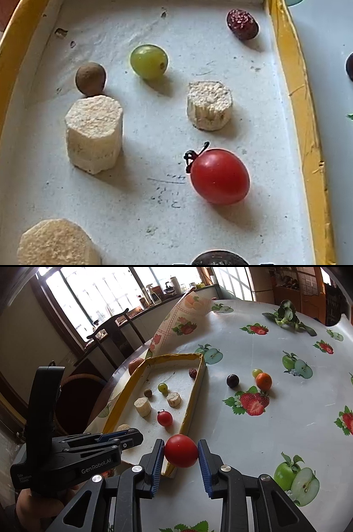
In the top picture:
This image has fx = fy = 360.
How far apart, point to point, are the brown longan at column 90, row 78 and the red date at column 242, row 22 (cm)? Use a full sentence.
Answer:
Taking depth into account, the brown longan at column 90, row 78 and the red date at column 242, row 22 are 12.2 cm apart.
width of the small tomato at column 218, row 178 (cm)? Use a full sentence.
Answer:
Edge to edge, the small tomato at column 218, row 178 spans 3.0 cm.
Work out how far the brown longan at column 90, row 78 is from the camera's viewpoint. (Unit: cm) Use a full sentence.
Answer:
Relative to the camera, the brown longan at column 90, row 78 sits at a depth of 21.4 cm.
